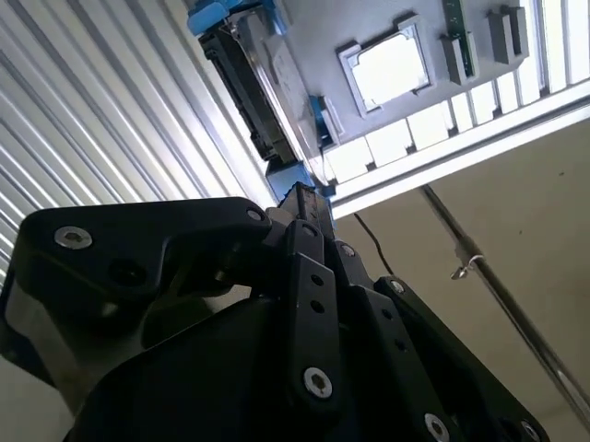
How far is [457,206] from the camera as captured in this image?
131.4 cm

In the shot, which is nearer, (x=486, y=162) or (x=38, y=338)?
(x=38, y=338)

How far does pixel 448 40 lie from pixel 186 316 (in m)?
0.28

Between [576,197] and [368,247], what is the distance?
0.76 metres

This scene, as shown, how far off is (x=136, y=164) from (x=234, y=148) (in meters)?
0.10

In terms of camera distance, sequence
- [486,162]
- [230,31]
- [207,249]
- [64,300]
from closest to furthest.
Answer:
[64,300], [207,249], [230,31], [486,162]

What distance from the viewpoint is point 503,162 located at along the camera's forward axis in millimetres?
1222

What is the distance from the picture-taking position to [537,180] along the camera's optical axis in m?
1.26

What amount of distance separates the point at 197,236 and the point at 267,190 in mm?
272

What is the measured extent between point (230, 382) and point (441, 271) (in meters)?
1.56

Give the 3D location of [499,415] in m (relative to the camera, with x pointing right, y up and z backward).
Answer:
(0.045, -0.043, -0.078)

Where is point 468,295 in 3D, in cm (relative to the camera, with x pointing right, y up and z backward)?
(75.0, -32.4, -155.1)

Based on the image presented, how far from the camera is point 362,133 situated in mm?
324

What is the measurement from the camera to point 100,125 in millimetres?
326

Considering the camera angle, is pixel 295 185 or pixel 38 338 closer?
pixel 38 338

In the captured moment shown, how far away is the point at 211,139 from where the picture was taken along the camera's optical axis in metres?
0.33

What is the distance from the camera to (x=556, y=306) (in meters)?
1.57

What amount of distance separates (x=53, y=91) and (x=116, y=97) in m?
0.05

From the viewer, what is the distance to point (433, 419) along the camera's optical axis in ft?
0.22

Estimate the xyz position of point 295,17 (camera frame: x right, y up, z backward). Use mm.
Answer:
(2, 152, -272)

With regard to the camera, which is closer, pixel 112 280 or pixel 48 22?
pixel 112 280

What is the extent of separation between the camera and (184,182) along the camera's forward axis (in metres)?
0.36

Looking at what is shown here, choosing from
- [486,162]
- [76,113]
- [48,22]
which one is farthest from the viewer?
[486,162]
